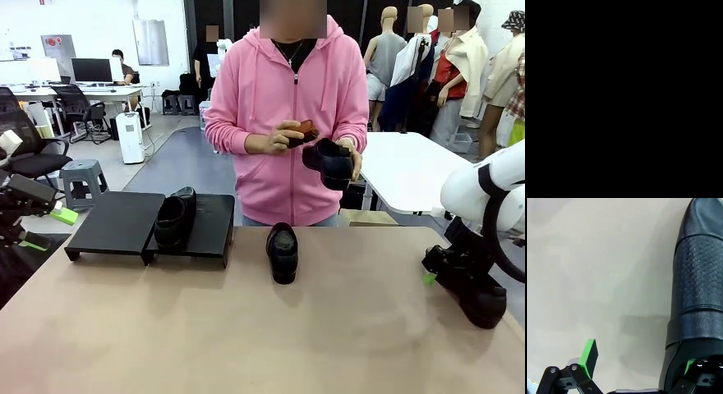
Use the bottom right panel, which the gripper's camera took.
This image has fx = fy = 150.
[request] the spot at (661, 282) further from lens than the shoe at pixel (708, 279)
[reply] yes
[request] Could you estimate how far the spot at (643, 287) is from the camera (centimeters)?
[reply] ~18.9 centimeters
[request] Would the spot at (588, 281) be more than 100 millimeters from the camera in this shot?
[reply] yes
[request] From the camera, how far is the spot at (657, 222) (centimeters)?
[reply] ~16.7 centimeters
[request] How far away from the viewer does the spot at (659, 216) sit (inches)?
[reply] ~6.5 inches
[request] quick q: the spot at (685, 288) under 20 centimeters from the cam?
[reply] yes
